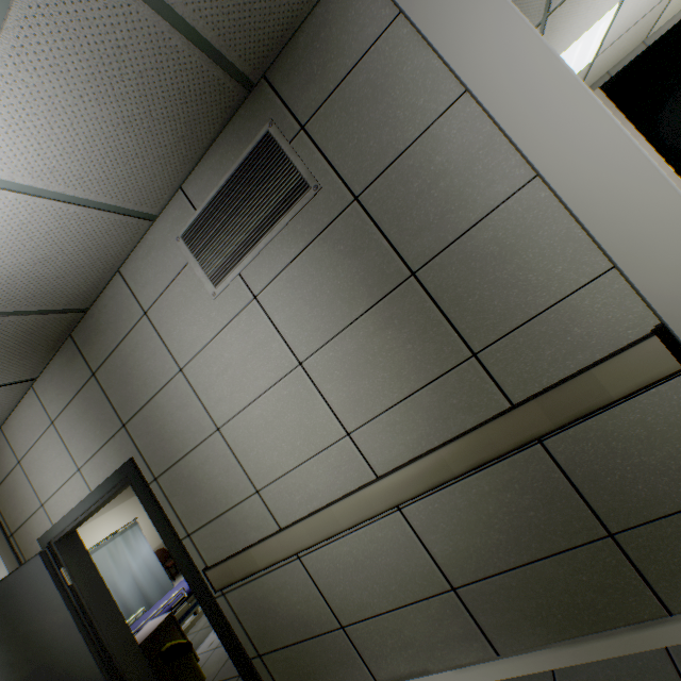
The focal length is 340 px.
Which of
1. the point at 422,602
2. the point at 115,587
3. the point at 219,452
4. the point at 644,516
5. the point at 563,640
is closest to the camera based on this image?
the point at 644,516

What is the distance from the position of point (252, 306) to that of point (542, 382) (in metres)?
1.58

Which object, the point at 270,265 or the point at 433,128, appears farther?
the point at 270,265

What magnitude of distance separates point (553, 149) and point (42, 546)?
16.8 ft

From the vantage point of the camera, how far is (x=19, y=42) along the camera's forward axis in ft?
3.83

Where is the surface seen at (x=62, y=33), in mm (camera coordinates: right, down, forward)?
(-990, -1093, 1212)

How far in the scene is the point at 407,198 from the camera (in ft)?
5.38

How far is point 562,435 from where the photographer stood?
1.53 meters

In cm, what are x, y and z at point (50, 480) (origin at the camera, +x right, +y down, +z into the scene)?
(-271, 131, 318)

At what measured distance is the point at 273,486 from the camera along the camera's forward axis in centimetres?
219

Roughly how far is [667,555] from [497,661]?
0.99 meters

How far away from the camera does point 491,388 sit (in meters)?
1.61

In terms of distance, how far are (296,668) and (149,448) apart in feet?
6.06

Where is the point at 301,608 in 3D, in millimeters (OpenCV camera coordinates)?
(-255, 1756, 2234)

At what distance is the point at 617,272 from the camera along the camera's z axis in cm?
137

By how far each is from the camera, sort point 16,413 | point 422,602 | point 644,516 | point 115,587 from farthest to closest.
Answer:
point 115,587 → point 16,413 → point 422,602 → point 644,516

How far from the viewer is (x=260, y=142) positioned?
1.89 metres

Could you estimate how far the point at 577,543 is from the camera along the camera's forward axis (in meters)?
1.56

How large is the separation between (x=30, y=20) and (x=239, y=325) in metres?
1.44

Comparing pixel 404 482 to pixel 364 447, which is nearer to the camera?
pixel 404 482

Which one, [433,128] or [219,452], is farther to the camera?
[219,452]

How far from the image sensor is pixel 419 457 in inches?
68.5

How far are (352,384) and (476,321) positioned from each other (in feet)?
2.35
